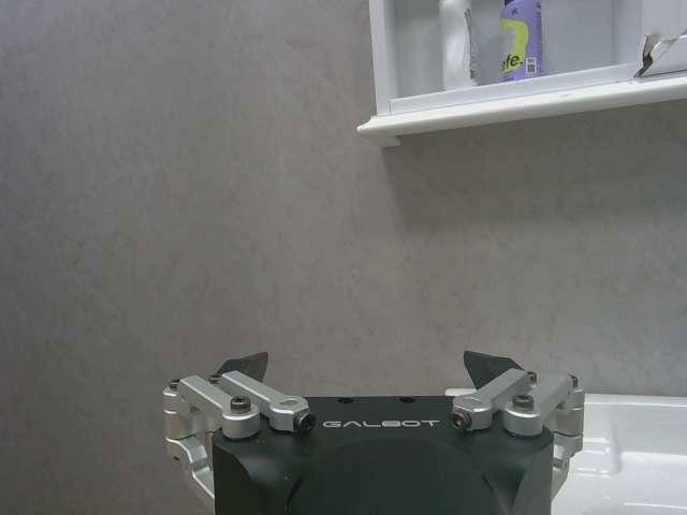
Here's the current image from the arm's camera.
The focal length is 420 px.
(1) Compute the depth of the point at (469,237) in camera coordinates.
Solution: Roughly 0.596 metres from the viewpoint.
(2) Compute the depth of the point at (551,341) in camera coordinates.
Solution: Roughly 0.585 metres from the viewpoint.
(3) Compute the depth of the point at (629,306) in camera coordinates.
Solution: Roughly 0.550 metres from the viewpoint.
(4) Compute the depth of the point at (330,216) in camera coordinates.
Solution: Roughly 0.653 metres from the viewpoint.
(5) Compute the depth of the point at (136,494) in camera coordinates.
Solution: Roughly 0.881 metres from the viewpoint.
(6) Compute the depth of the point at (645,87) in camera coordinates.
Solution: Roughly 0.414 metres from the viewpoint.
